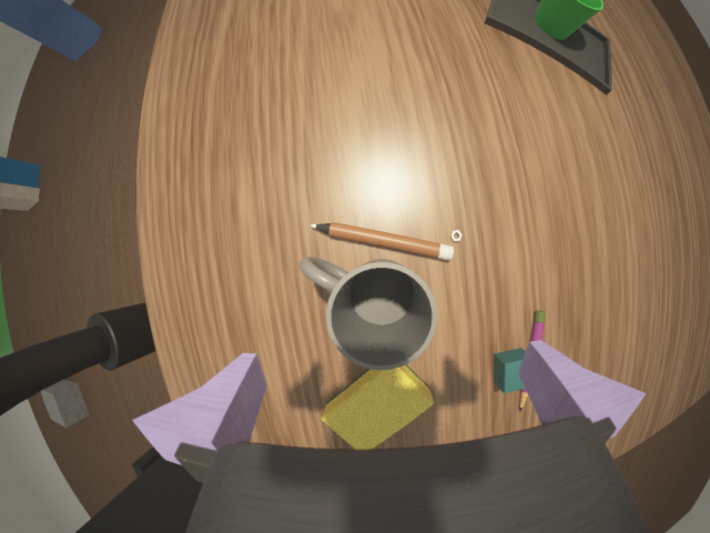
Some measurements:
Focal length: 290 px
The distance between the camera and the marker at (386,240) comes out to 26 centimetres.
Given the tray at (569,44) and the cup at (560,22), the farther one from the lens is the tray.
The mug at (375,311) has a depth from the camera of 28 centimetres.
The depth of the spot at (301,59) is 27 centimetres.
Straight-line distance, the marker at (386,240) to the mug at (375,311): 7 centimetres.
The depth of the block at (508,370) is 24 centimetres.
The estimated distance from the sponge at (377,405) to the spot at (551,341) is 21 centimetres.
From the viewpoint of this photo, the spot at (337,384) is 29 centimetres away.
